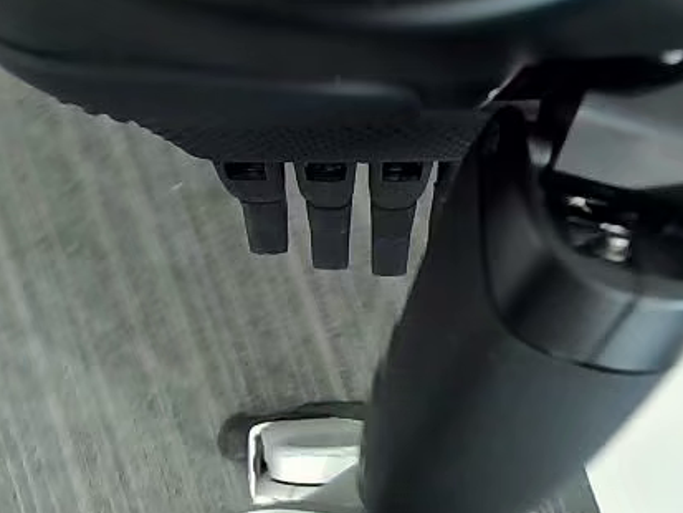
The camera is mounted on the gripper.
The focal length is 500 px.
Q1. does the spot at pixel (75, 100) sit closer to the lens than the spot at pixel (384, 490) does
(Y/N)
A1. Y

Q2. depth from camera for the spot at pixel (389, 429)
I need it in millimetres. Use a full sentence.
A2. From where the picture was taken, the spot at pixel (389, 429) is about 82 millimetres away.

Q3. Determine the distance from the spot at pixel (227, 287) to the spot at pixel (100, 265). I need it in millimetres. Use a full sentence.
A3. The spot at pixel (227, 287) and the spot at pixel (100, 265) are 140 millimetres apart.

